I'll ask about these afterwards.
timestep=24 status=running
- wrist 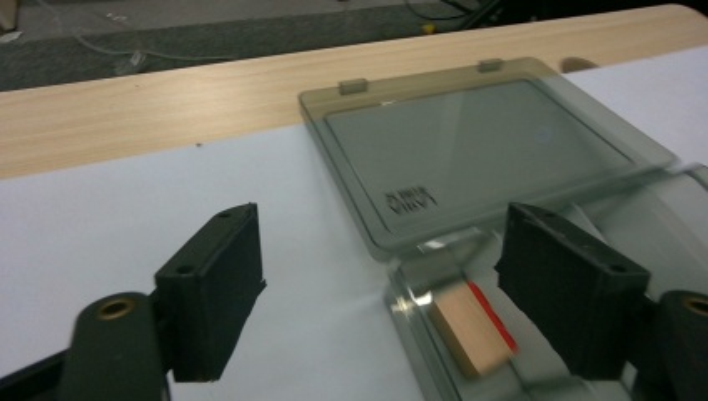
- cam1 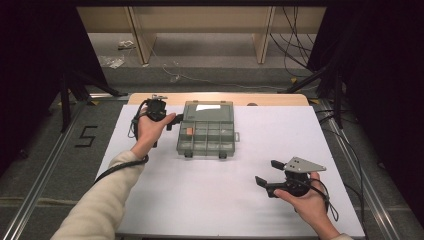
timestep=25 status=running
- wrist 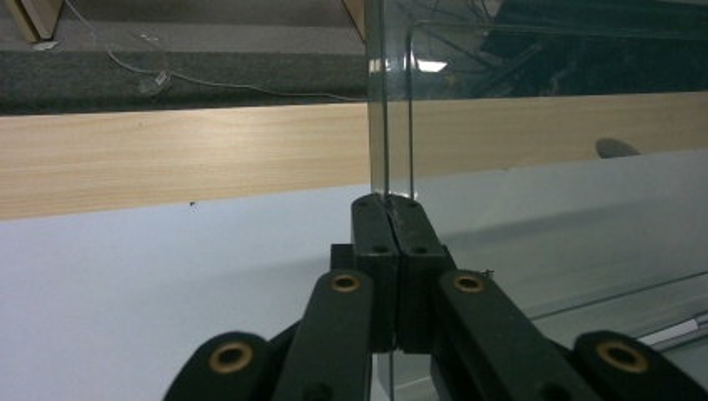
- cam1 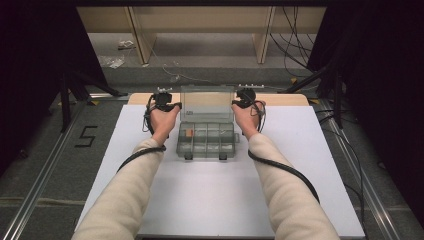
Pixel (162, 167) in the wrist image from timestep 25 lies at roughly 22.8 cm from the camera.
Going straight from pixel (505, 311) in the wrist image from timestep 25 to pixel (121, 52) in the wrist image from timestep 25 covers 153.6 cm.
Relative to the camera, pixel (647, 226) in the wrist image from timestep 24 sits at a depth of 19.1 cm.
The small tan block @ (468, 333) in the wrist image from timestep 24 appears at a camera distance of 15.9 cm.
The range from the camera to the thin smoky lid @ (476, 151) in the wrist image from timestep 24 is 24.7 cm.
